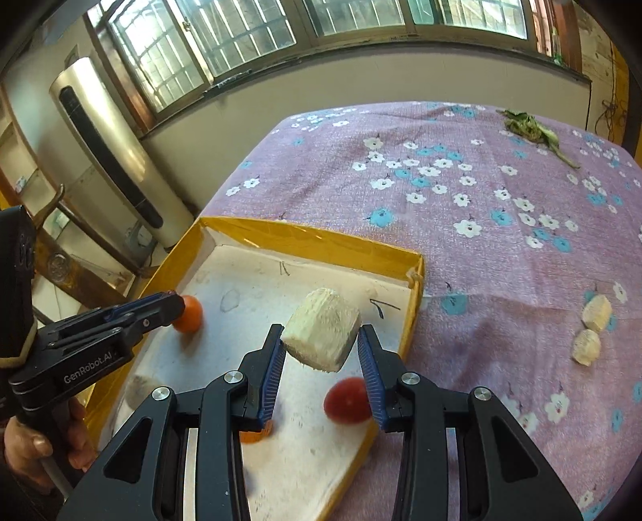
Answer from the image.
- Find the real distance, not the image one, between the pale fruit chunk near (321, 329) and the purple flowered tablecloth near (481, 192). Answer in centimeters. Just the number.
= 22.9
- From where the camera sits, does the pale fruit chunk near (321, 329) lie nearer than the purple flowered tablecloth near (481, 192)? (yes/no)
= yes
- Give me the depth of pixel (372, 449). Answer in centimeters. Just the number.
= 11.9
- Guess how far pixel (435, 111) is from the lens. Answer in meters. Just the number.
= 0.334
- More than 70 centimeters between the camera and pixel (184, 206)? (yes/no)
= yes
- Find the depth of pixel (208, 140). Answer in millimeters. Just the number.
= 1275
